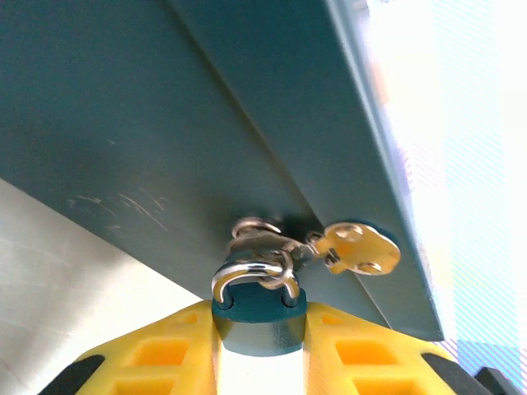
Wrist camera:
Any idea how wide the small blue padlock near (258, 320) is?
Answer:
roughly 2.4 centimeters
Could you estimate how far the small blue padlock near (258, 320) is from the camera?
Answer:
roughly 7.8 centimeters
